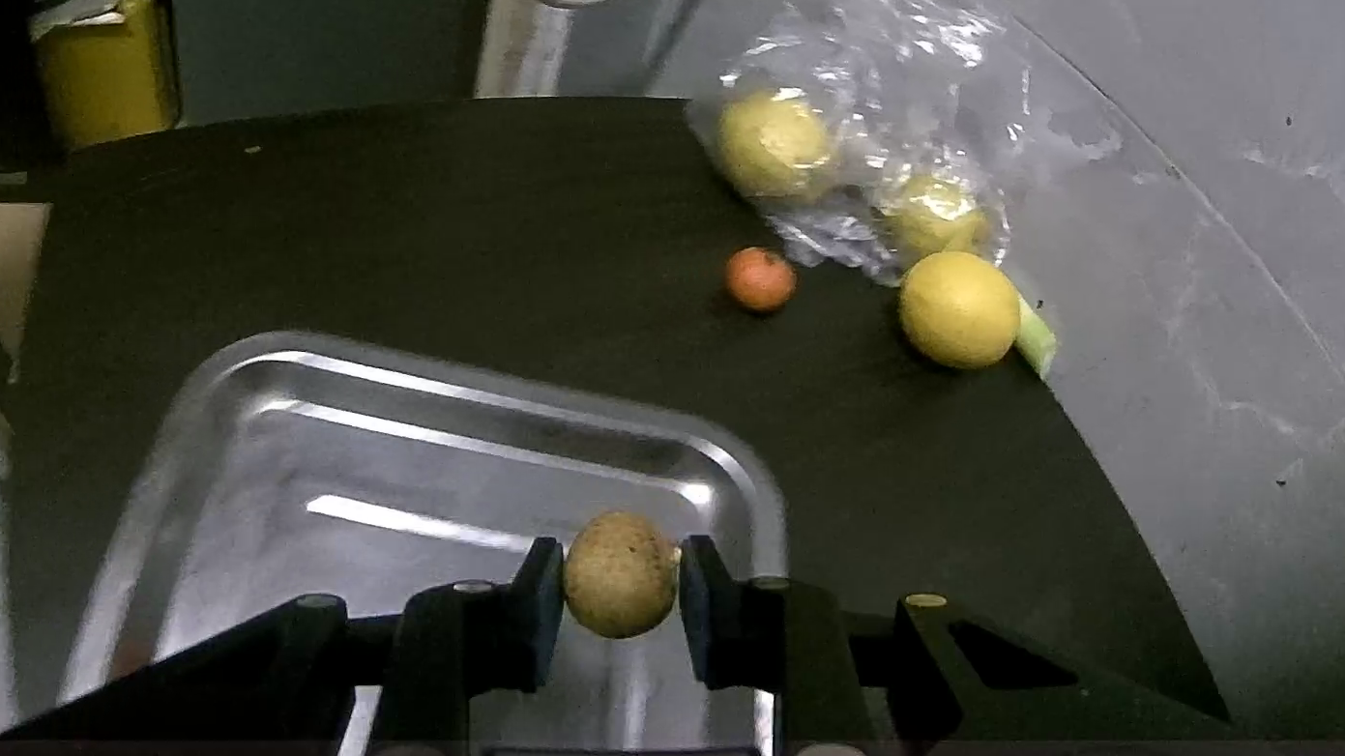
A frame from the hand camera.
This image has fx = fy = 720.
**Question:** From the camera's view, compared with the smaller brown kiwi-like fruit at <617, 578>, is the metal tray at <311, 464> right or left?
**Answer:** left

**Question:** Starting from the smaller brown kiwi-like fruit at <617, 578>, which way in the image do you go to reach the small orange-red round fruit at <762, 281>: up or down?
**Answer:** up

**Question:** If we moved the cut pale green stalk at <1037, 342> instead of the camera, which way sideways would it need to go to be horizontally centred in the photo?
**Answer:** left

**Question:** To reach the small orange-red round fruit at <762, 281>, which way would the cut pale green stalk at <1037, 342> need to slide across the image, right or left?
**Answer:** left

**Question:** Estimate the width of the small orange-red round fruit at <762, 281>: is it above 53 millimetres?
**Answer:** No.

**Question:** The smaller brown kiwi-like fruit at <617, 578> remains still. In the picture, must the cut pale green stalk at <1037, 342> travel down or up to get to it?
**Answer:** down

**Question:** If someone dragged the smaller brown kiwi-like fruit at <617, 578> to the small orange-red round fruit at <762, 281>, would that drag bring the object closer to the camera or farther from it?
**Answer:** farther

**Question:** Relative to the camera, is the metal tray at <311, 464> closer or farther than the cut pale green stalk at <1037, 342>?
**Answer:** closer

